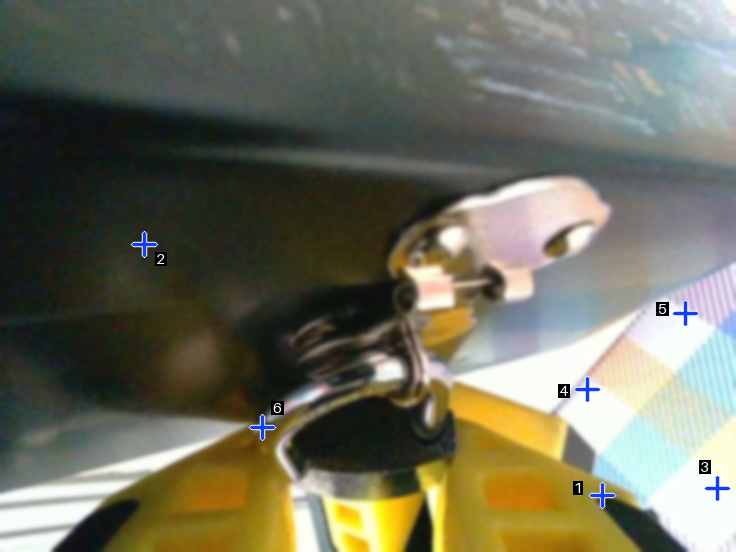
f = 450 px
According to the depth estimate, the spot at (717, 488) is 62.6 centimeters from the camera.
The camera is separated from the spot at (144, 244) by 3.9 centimeters.
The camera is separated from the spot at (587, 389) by 77.1 centimeters.
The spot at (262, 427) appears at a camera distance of 7.0 centimeters.
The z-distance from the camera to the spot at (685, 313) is 70.3 centimeters.
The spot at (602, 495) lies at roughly 6.3 centimeters from the camera.
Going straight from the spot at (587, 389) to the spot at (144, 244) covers 85.9 centimeters.
